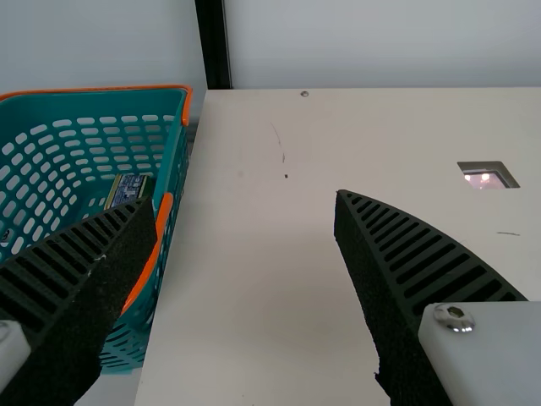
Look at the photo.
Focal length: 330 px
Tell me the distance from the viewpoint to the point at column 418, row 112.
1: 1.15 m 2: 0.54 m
2
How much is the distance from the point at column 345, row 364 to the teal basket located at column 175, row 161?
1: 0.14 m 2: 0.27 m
2
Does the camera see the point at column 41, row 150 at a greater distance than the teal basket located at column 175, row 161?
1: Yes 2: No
1
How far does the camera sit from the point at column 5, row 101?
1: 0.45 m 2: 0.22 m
1
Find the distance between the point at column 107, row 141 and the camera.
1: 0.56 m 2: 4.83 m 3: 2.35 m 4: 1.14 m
1
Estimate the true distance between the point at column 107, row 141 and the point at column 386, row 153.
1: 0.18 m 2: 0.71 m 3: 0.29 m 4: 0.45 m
4
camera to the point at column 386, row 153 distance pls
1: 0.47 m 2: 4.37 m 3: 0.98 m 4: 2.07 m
1
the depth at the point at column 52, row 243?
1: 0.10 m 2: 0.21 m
1
